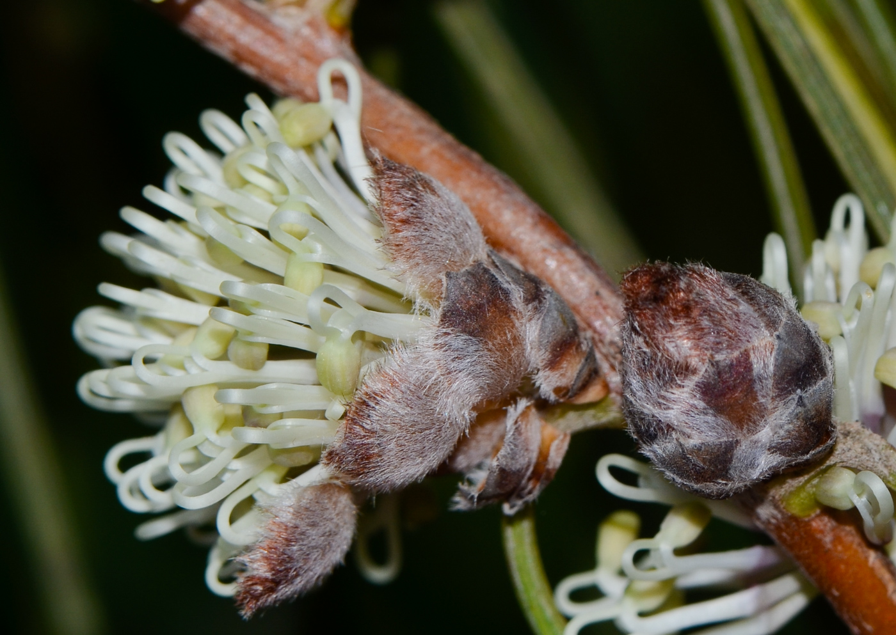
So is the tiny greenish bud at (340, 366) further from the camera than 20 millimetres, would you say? Yes.
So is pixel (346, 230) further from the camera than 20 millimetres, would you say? Yes.
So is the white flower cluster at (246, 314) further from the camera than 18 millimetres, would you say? Yes.
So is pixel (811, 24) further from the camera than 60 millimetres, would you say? No.
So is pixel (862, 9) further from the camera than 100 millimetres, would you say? No.
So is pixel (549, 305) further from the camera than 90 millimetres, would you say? No.
